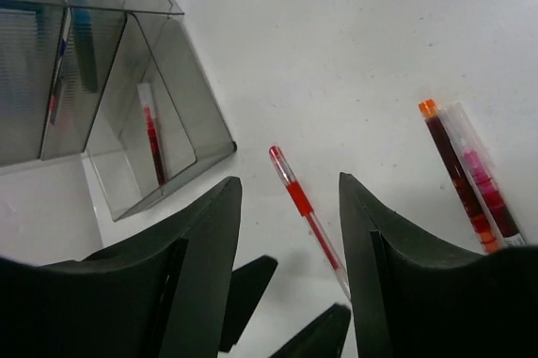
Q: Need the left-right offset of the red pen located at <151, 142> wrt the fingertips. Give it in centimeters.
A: left by 18.1
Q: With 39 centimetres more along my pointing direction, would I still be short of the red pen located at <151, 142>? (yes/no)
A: No
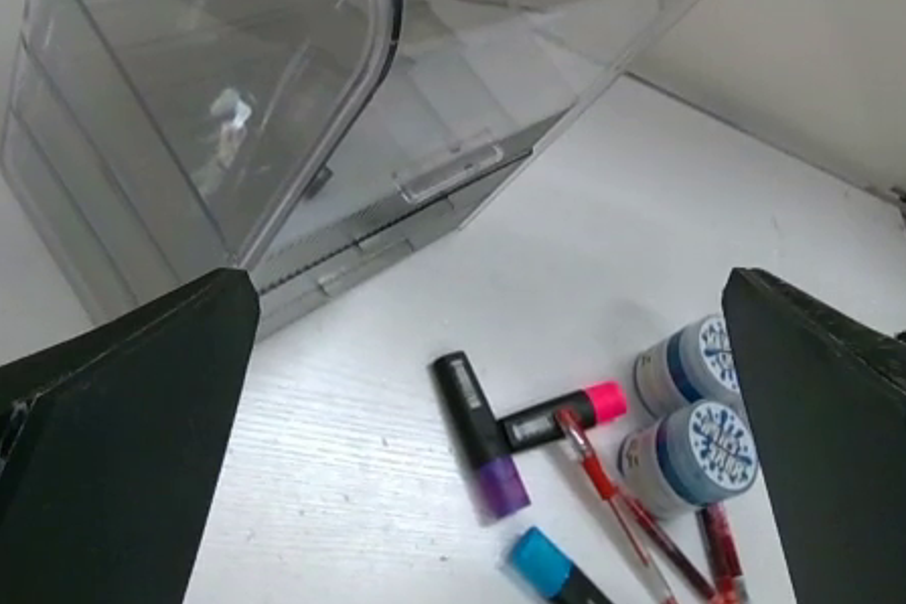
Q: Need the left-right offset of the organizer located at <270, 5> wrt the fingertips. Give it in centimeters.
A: left by 6.7
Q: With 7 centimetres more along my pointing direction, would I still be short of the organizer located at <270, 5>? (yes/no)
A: Yes
